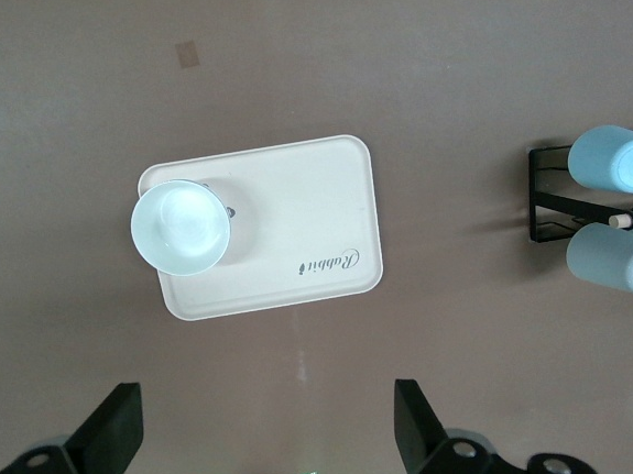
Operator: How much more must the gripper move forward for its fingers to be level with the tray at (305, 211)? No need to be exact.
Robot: about 42 cm
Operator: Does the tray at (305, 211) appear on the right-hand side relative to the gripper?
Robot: yep
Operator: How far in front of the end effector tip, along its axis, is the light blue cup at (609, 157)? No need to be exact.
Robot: about 28 cm
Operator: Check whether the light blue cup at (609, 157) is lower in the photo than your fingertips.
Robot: nope
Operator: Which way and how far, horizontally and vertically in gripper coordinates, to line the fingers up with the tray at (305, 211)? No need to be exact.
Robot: right 2 cm, then up 5 cm
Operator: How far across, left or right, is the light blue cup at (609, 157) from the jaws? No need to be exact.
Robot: right 33 cm
